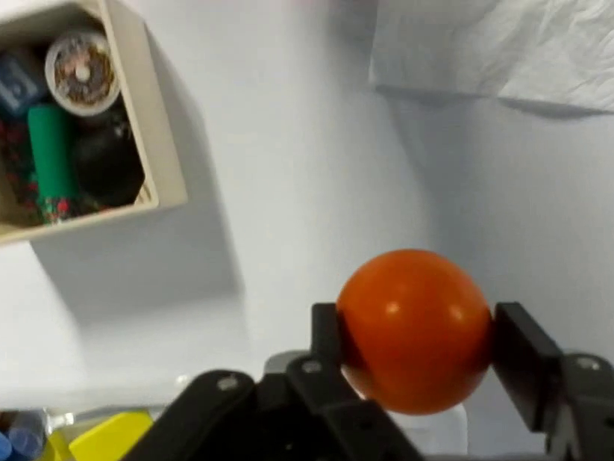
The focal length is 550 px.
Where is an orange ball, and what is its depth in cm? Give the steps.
Position in the image: (415, 318)
Endpoints: (407, 250), (424, 413)
Apparent size = sqrt((424 - 407)^2 + (413 - 250)^2) = 164 px
Physical size: about 4.8 cm
Distance = focal length * physical size / apparent size = 550 * 4.8 / 164 = 16.1 cm
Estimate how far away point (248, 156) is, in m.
0.396
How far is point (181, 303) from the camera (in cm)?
41.8
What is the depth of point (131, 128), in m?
0.337
